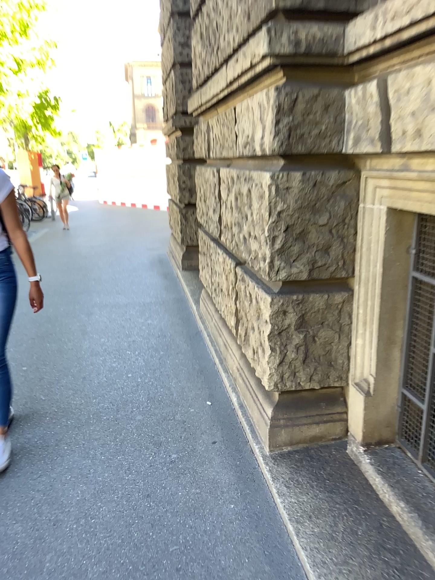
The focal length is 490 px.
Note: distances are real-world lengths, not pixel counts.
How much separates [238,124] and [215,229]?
841mm

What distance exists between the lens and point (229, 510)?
6.34 feet

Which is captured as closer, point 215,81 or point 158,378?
point 215,81

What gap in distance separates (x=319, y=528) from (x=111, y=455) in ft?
3.50

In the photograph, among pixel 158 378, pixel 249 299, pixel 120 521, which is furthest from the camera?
pixel 158 378

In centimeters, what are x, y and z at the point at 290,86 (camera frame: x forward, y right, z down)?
(187, 28, -78)

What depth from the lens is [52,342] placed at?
3.90 m

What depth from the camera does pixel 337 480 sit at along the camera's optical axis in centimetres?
198

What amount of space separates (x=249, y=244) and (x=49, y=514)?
4.71 feet

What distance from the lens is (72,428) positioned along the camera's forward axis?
102 inches

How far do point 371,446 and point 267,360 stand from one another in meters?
0.56

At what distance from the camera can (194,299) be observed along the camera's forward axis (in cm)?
468

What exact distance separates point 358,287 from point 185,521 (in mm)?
1145

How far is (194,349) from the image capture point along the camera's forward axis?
3613 mm

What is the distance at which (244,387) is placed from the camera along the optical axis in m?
2.59

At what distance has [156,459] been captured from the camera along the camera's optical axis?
2293 millimetres

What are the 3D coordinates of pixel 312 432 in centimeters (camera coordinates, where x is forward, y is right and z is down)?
(223, 43, 66)

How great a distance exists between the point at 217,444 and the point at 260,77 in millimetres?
1684

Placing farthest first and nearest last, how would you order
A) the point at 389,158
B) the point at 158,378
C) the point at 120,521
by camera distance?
the point at 158,378
the point at 120,521
the point at 389,158

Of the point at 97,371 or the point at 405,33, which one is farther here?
the point at 97,371

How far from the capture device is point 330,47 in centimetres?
177

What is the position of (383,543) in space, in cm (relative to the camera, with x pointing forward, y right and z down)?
(165, 56, 87)

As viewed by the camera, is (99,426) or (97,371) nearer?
(99,426)
